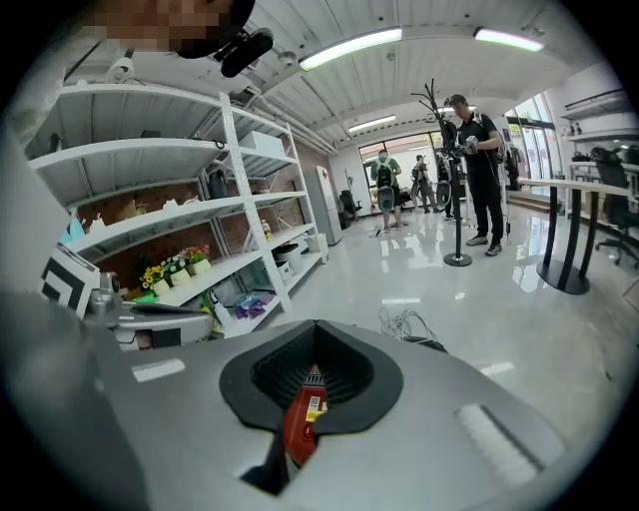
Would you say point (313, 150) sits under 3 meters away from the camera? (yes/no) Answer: no
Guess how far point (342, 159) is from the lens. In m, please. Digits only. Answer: 4.56
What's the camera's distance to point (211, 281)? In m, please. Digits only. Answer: 0.72
